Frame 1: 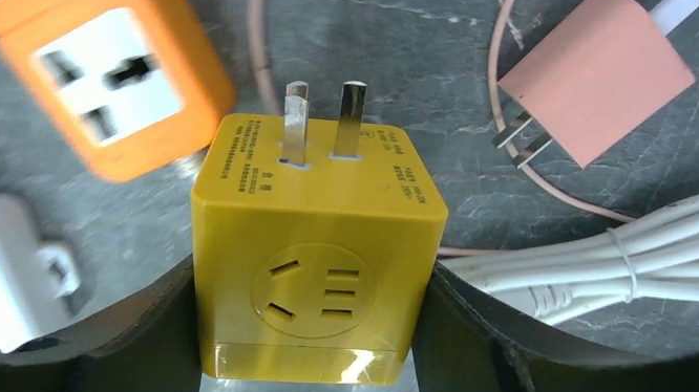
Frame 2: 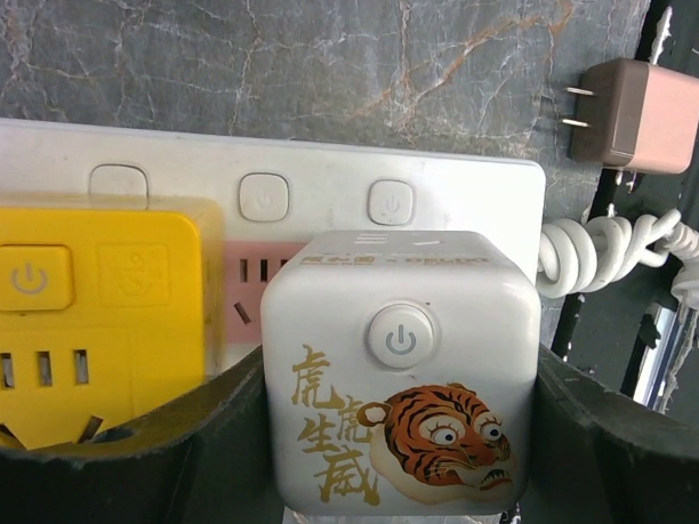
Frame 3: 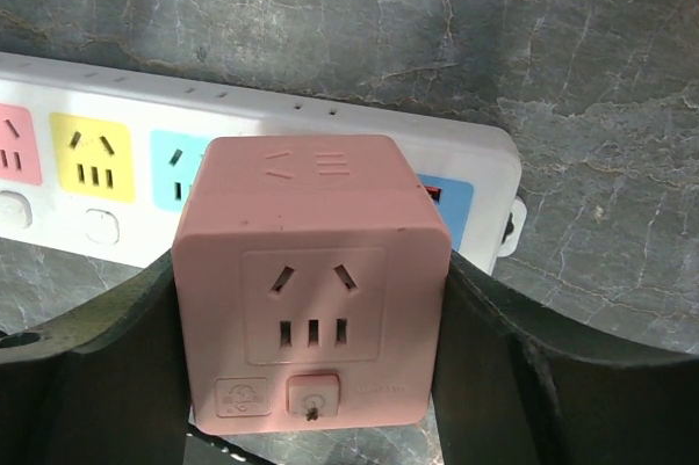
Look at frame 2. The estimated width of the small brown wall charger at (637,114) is 51 mm.
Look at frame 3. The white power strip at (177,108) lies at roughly 179 mm from the camera.
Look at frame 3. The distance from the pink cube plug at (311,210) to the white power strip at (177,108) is 93 mm.
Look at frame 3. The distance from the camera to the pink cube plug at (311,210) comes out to 108 mm.
